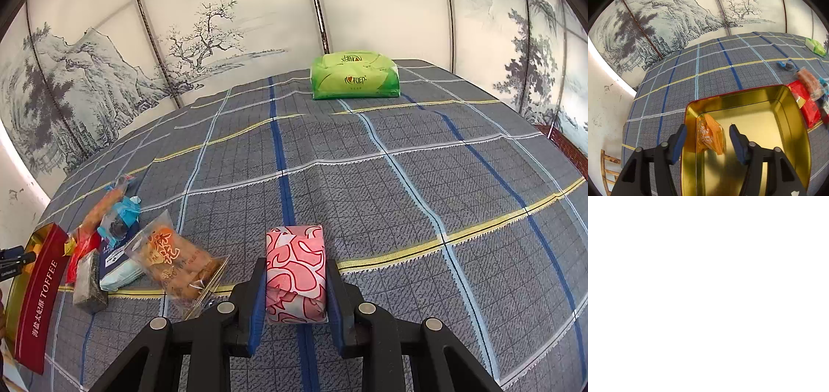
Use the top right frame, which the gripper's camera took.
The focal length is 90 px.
Query: What is the true 3D distance from the checked tablecloth at (708, 75) to the orange snack packet at (710, 136) (millimeters)?
Result: Approximately 175mm.
Query: Is the distance from the camera to point (638, 82) smaller than the distance from the camera to the orange snack packet at (710, 136)? (Y/N)
Result: N.
Query: Which has the lower depth value, point (665, 102) or point (641, 90)?
Result: Point (665, 102).
Query: How far do you reckon point (693, 94) is from point (641, 90) (millimeters)?
Result: Approximately 324mm.
Query: Find which of point (685, 50) and point (693, 94) lies farther from the camera.
Result: Point (685, 50).
Query: Along the viewing direction, how far away is the checked tablecloth at (708, 75) (millimeters)?
Result: Approximately 251mm.
Query: Next: point (734, 169) or point (646, 120), which is closer to the camera?
Result: Point (734, 169).
